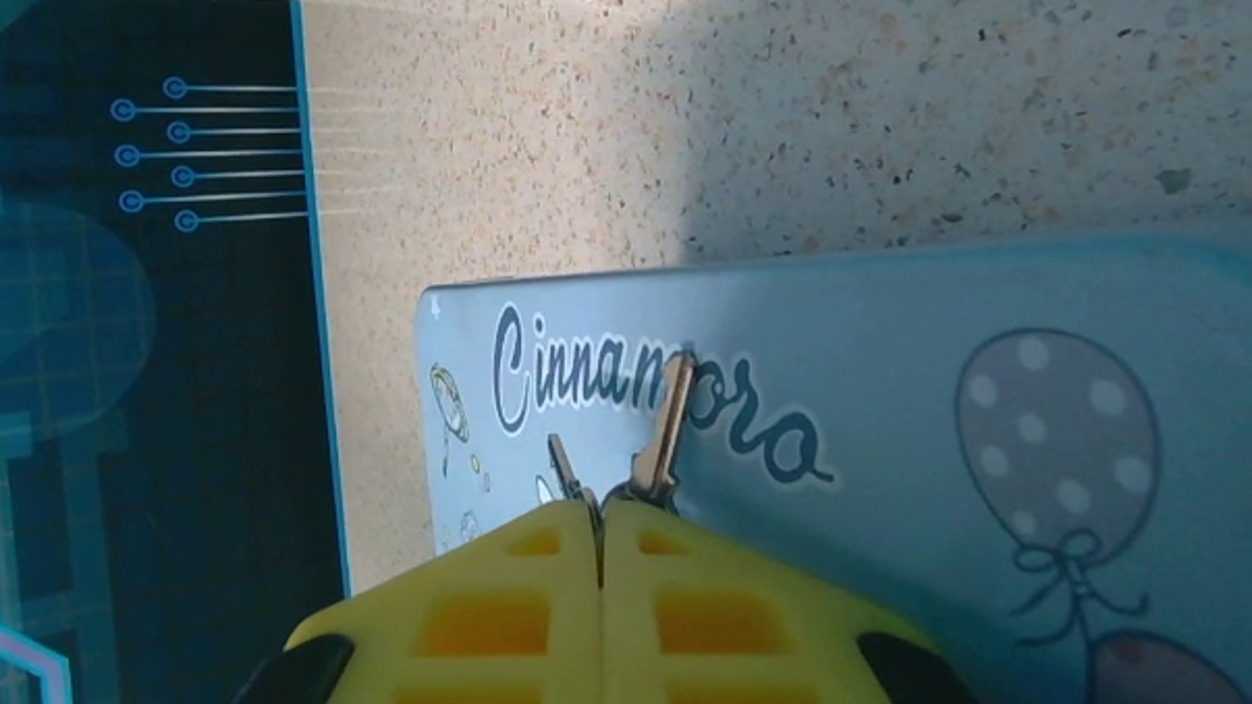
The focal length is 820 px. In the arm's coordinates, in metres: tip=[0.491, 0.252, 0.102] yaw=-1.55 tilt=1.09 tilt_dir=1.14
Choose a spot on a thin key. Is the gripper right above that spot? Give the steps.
Thin key: at (655, 482)
Going straight down, the gripper lands at: (1054, 426)
Error right in the picture ≈ -0.001 m
Error up in the picture ≈ 0.006 m, ignoring height (the point only appears below the landing spot because of the viewpoint)
Picture right, in the arm's axes = (cos(yaw), sin(yaw)) = (cos(-1.55), sin(-1.55)) = (0.021, -1.000)
Picture up, in the arm's axes = (-sin(yaw), cos(yaw)) = (1.000, 0.021)
Move = error right · picture right + error up · picture up = -0.001 · (0.021, -1.000) + 0.006 · (1.000, 0.021) = (0.006, 0.001) m
New position = tip + move = (0.491, 0.252) + (0.006, 0.001) = (0.497, 0.253) m
Distance to move = √(0.006² + 0.001²) = 0.006 m
Lined up (within 0.02 m)? 0.006 < 0.02, so yes
